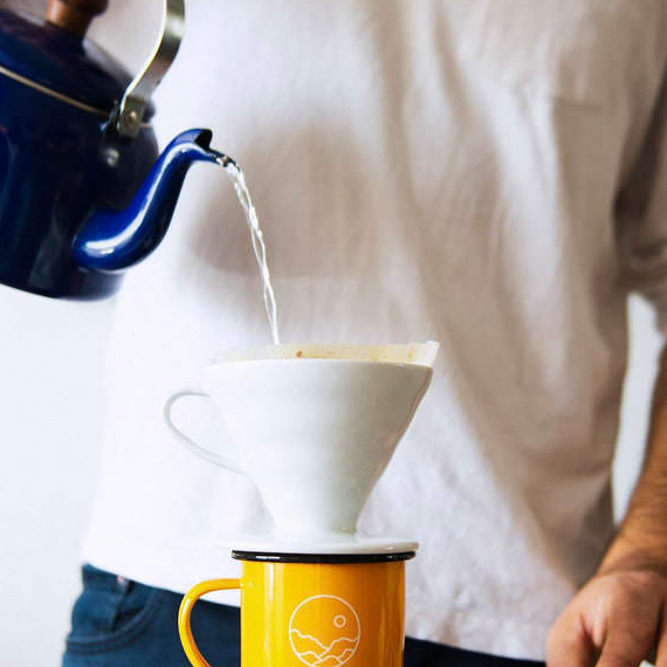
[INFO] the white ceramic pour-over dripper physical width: 11 cm
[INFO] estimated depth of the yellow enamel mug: 86 cm
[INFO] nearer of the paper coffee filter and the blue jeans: the paper coffee filter
